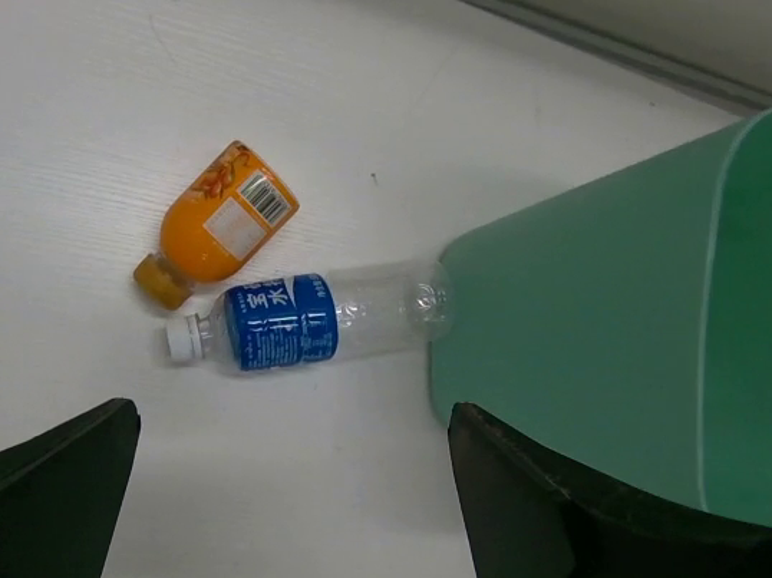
To centre the bottle at (237, 204) by trimming the frame, which side should I trim, left or right?
right
Plotting raw top-origin pixel (x, y) centers on a standard y-up chart, which point sits nearer the chart's top, the blue label at (281, 319) or the bottle at (237, 204)?
the blue label
Swinging the camera to the left, is the bottle at (237, 204) lost from view later or earlier than the middle of the current shot?
later
